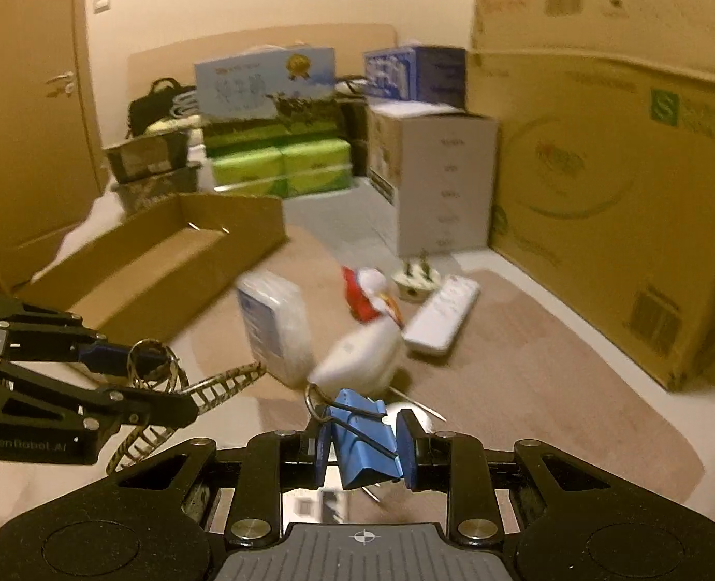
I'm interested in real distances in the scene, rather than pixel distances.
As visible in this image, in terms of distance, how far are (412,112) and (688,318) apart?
1.187 ft

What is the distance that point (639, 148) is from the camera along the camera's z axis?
253mm

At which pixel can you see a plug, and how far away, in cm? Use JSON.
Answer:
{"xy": [417, 279], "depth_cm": 40.8}

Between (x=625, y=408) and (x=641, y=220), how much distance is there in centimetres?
16.4

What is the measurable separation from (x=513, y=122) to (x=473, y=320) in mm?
245

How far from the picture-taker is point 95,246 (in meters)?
0.452

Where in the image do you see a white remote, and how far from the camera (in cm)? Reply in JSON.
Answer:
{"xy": [442, 313], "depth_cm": 35.8}

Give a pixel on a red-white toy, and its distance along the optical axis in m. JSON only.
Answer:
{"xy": [365, 292], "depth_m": 0.358}

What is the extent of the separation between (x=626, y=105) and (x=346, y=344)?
1.060ft

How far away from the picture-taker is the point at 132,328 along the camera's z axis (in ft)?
1.033

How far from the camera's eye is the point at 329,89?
694 millimetres

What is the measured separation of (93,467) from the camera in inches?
9.01

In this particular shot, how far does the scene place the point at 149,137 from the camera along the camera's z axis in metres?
0.642

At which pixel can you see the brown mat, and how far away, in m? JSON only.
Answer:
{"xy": [546, 380], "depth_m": 0.297}

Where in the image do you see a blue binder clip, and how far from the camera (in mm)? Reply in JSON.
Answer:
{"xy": [362, 442], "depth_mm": 123}

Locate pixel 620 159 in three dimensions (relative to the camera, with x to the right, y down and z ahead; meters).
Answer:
(0.234, -0.124, 0.276)

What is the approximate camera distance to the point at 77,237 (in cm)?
68.3

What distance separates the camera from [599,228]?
32.2 centimetres

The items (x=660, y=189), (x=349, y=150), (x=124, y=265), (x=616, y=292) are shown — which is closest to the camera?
(x=660, y=189)

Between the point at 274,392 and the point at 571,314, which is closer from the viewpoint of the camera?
the point at 274,392

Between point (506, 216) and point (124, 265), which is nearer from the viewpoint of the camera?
point (506, 216)

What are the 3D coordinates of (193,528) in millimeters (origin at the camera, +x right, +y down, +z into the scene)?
(-27, 37, 49)
